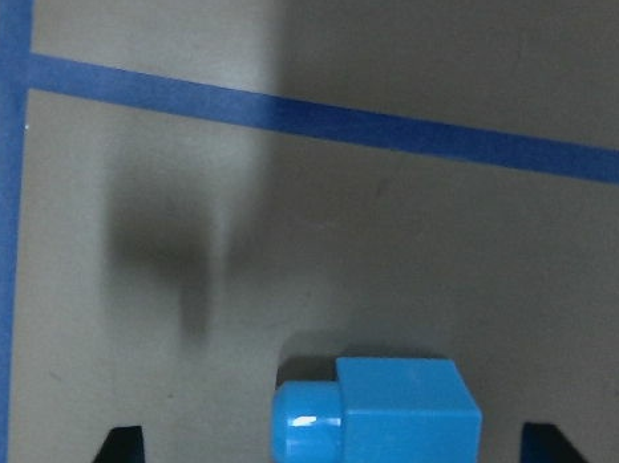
Operator: Quick one: depth of the light-blue block at (397,438)? Answer in centimeters.
Robot: I'd estimate 17.4 cm.
Operator: From the jaws, how far left or right is the light-blue block at (397,438)? Answer in centimeters.
Robot: Maybe 1.8 cm to the right.
Operator: in gripper frame, up/down to the light-blue block at (397,438)? Answer in centimeters.
Robot: Roughly 0.8 cm down.
